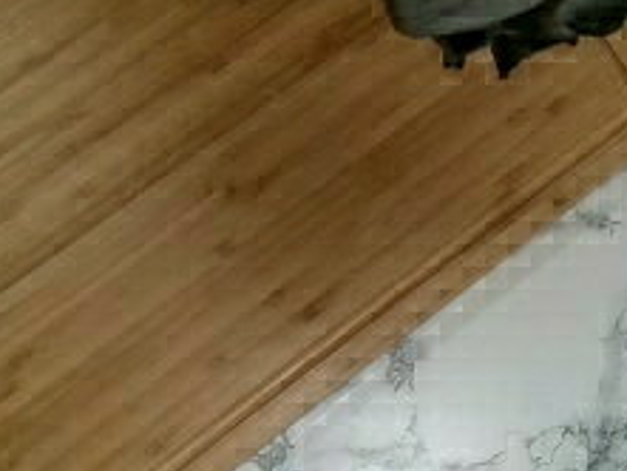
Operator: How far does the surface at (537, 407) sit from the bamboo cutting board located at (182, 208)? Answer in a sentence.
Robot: The 3D distance between the bamboo cutting board located at (182, 208) and the surface at (537, 407) comes to 196 mm.
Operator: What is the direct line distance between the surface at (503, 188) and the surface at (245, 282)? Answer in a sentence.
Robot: The surface at (245, 282) lies at a distance from the surface at (503, 188) of about 135 mm.
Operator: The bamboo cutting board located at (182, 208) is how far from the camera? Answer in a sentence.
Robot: The photo places the bamboo cutting board located at (182, 208) at a depth of 434 mm.
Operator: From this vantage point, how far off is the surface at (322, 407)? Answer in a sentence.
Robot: The z-distance from the camera to the surface at (322, 407) is 420 mm.
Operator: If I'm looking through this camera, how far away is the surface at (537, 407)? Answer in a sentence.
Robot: Seen from the camera, the surface at (537, 407) lies at a depth of 417 mm.
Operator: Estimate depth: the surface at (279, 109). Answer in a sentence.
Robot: The surface at (279, 109) has a depth from the camera of 441 mm.
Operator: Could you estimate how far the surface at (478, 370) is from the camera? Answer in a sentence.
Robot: Looking through the camera, the surface at (478, 370) is about 422 mm away.
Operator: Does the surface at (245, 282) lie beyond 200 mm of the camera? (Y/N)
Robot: Y.
